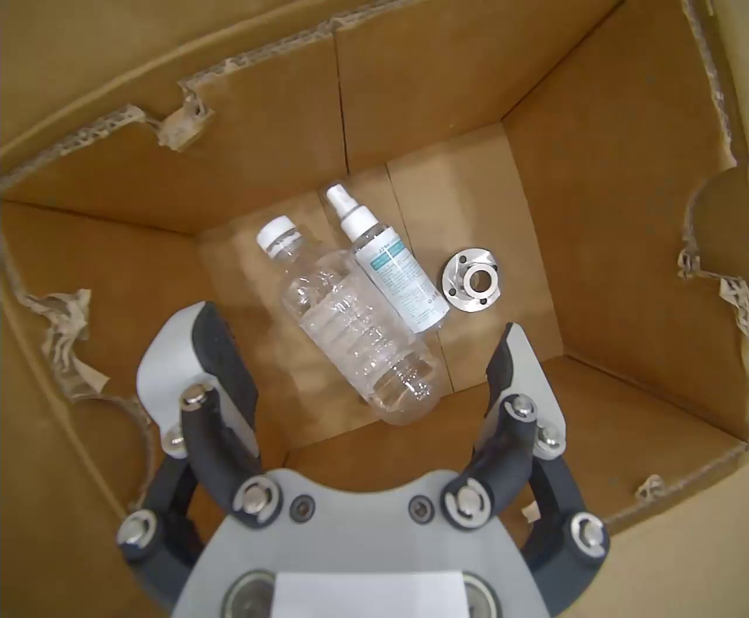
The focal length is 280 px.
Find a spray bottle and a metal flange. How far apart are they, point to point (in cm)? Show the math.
Spray bottle: pixel (392, 275), depth ≈ 21.5 cm
Metal flange: pixel (471, 281), depth ≈ 24.9 cm
Difference in the image plane ≈ 7.4 cm
Depth difference = 24.9 - 21.5 = 3.4 cm
Straight-line distance = √(difference in the image plane² + depth difference²) = √(7.4² + 3.4²) = 8.1 cm
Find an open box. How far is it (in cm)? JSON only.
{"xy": [585, 146], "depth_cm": 16.7}
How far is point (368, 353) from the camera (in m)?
0.188
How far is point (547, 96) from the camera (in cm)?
18.1
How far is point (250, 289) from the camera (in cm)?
25.0
